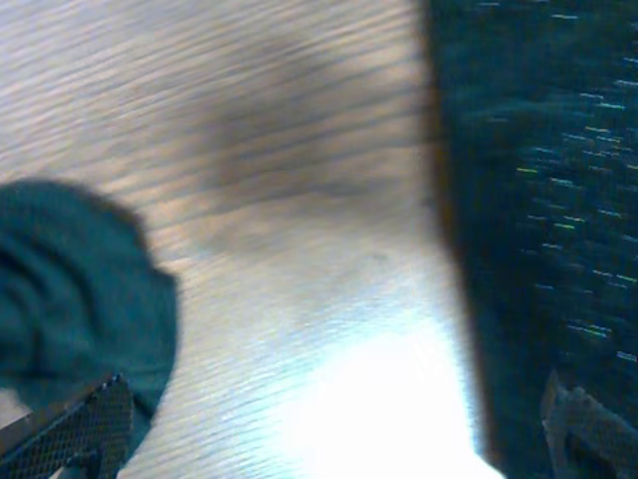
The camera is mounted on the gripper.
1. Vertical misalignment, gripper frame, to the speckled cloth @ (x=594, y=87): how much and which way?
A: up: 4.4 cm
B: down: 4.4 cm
A
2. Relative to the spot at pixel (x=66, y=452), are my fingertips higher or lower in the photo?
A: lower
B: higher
B
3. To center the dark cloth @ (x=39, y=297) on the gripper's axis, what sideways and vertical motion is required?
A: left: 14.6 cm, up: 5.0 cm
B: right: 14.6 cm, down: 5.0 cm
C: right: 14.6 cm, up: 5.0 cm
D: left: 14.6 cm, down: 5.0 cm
D
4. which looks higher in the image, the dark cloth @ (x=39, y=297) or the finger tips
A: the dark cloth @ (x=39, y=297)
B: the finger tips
A
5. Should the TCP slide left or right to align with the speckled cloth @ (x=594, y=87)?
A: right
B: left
A
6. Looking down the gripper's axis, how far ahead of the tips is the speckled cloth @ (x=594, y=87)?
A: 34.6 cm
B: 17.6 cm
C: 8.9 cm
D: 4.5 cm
B
